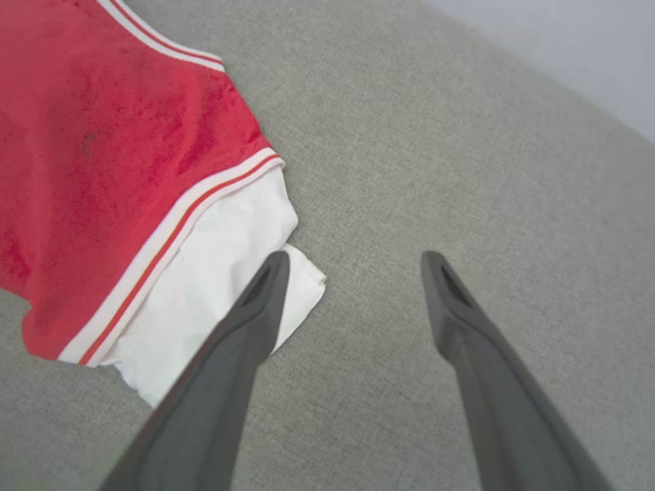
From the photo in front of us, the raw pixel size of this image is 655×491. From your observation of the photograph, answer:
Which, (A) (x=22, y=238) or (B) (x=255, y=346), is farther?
(A) (x=22, y=238)

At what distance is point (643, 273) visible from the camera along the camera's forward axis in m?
0.25

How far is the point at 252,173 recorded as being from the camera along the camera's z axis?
21.5 cm

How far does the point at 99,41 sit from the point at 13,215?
0.12 meters

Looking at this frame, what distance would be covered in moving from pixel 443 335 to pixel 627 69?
0.54m

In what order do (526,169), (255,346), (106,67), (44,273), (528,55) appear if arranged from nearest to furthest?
(255,346) → (44,273) → (106,67) → (526,169) → (528,55)

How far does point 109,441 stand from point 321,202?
18.3 centimetres

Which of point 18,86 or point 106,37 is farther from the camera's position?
point 106,37

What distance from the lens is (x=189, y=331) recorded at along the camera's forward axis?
0.19 metres

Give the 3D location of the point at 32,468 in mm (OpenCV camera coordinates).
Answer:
(-159, 120, 181)

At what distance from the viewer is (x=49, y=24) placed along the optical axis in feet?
0.70

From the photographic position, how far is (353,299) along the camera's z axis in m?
0.21

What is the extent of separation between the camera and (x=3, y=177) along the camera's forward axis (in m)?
0.19

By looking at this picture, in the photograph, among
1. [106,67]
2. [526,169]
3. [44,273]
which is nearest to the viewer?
[44,273]

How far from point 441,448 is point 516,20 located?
516 millimetres

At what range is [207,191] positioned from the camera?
207mm

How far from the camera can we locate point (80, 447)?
18.4cm

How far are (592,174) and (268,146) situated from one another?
0.924 ft

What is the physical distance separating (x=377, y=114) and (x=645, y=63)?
0.40 meters

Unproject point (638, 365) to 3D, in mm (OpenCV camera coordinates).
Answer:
(232, 90, 226)

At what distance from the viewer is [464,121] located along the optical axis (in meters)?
0.27

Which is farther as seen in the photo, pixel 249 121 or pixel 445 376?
pixel 249 121

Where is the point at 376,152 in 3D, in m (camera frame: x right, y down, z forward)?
(0.037, -0.069, 0.245)
